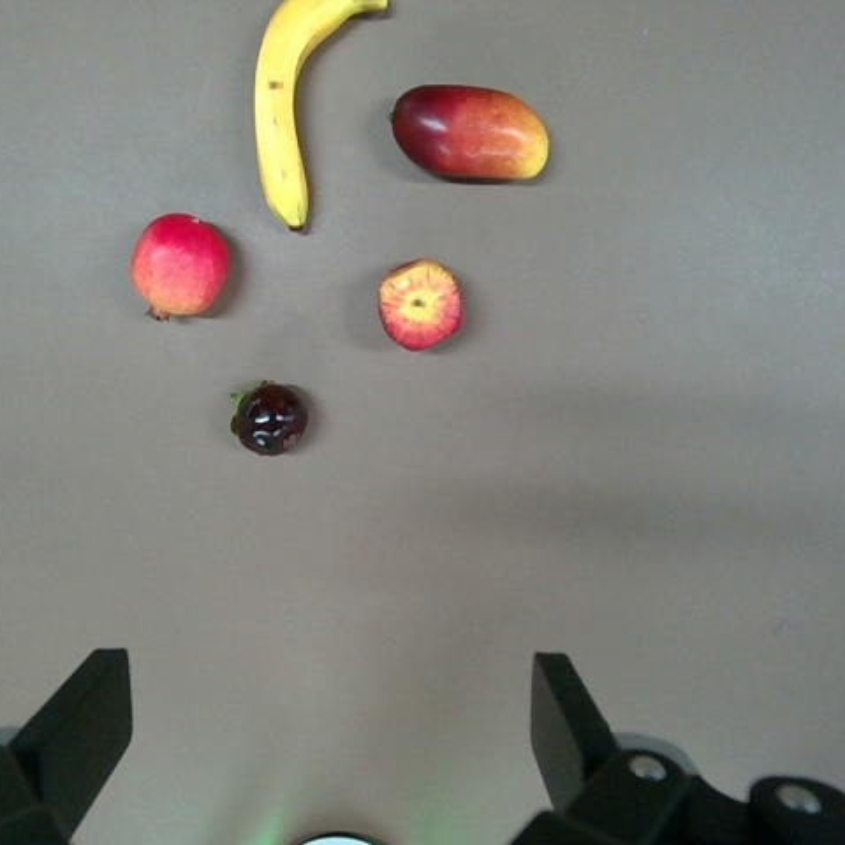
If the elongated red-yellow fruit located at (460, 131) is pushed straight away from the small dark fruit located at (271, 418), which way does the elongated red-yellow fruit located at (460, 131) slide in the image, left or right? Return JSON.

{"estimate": "right"}

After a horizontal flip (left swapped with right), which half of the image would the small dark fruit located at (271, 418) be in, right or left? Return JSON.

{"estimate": "right"}

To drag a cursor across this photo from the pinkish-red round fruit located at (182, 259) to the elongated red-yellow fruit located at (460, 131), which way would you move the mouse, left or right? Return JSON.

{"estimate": "right"}

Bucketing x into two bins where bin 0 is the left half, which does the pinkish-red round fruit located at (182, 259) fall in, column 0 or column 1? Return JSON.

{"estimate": "column 0"}

